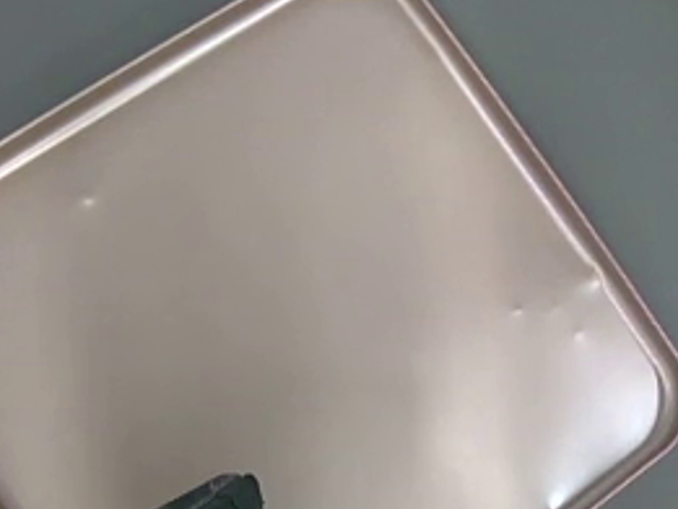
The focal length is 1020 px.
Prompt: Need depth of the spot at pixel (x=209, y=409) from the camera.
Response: 31.0 cm

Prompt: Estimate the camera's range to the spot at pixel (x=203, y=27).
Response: 33.0 cm

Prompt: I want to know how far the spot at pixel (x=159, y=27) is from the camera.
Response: 33.2 cm

